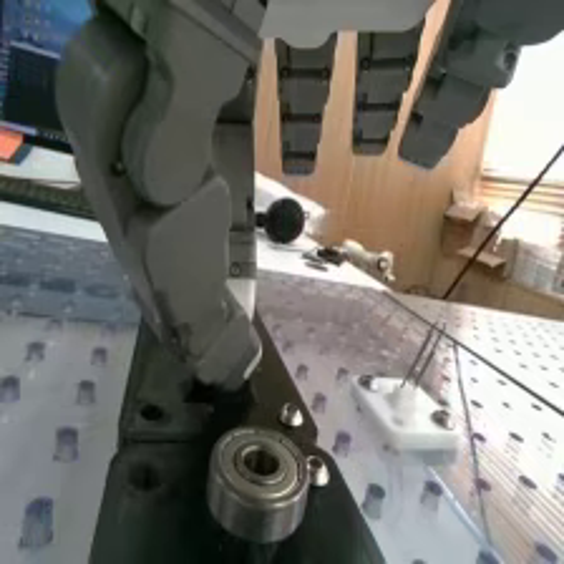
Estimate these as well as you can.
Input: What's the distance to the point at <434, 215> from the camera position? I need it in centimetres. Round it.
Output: roughly 317 centimetres
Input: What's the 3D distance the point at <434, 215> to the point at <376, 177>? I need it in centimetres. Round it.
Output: roughly 69 centimetres
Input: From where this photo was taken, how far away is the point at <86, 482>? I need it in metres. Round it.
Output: roughly 0.10 metres
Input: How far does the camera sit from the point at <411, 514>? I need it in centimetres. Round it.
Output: roughly 12 centimetres
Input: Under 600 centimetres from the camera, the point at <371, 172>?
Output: yes
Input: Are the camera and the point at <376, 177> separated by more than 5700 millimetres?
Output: no
